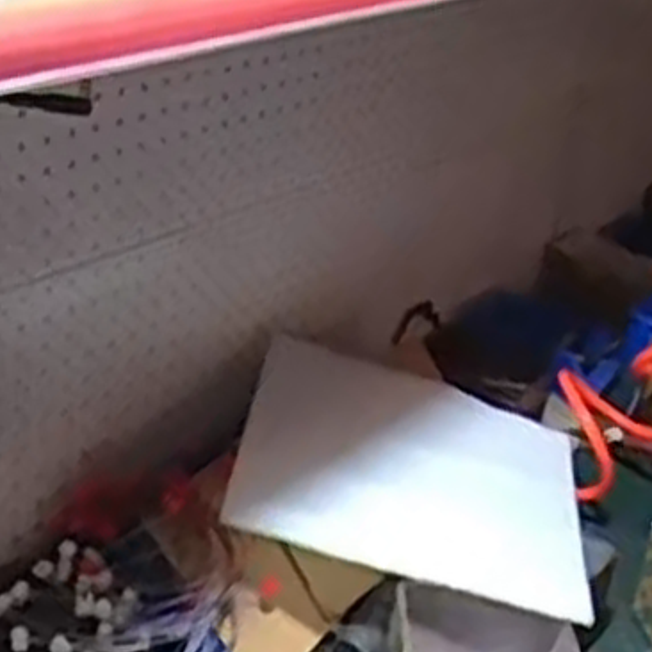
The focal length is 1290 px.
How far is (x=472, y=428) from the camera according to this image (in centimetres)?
125.5

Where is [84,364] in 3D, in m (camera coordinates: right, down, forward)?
(-0.202, 0.032, 1.090)

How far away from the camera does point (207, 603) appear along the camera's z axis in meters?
1.052

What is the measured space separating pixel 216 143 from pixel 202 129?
23 millimetres

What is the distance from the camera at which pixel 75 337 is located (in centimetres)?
106.3

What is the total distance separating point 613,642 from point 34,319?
61.7 cm

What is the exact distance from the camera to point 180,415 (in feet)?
4.034

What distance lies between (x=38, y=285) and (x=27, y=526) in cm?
23.2

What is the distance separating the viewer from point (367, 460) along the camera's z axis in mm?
1192

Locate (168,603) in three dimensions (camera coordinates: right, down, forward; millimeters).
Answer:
(-128, 224, 1069)

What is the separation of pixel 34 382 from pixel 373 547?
31.0 centimetres

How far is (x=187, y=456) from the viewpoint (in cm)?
118.1

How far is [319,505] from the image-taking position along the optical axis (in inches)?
44.88

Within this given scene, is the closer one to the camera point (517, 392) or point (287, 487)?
point (287, 487)

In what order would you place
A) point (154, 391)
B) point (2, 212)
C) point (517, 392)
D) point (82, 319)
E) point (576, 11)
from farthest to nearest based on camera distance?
1. point (576, 11)
2. point (517, 392)
3. point (154, 391)
4. point (82, 319)
5. point (2, 212)

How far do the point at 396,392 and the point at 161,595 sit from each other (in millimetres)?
314

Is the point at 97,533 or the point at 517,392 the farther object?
the point at 517,392

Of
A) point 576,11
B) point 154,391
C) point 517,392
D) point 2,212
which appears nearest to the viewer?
point 2,212

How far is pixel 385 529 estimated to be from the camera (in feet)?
3.682

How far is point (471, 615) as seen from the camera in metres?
1.100

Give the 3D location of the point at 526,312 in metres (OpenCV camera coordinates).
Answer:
(0.237, -0.016, 1.517)

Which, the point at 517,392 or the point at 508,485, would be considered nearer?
the point at 508,485

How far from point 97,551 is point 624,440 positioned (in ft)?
2.034
